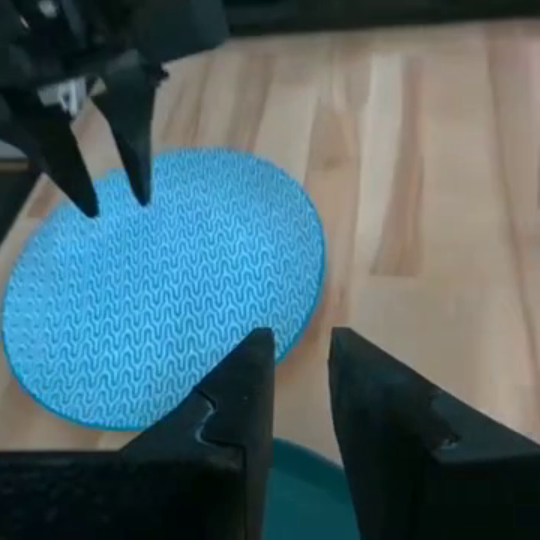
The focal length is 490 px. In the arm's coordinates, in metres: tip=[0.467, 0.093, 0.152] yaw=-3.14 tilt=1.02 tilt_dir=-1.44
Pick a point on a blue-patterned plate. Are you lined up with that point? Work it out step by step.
Blue-patterned plate: at (144, 285)
Spot straight below the gripper: (355, 496)
Offset right in the image ≈ -0.125 m
Offset up in the image ≈ 0.131 m
Image right, in the arm's axes = (cos(yaw), sin(yaw)) = (cos(-3.14), sin(-3.14)) = (-1.000, -0.002)
Image up, in the arm's axes = (-sin(yaw), cos(yaw)) = (0.002, -1.000)
Move = offset right × image right + offset up × image up = -0.125 × (-1.000, -0.002) + 0.131 × (0.002, -1.000) = (0.125, -0.131) m
Goal = tip + move = (0.467, 0.093) + (0.125, -0.131) = (0.592, -0.038) m
Length of the move = √(0.125² + (-0.131)²) = 0.181 m
Lined up (within 0.02 m)? 0.181 ≥ 0.02, so no
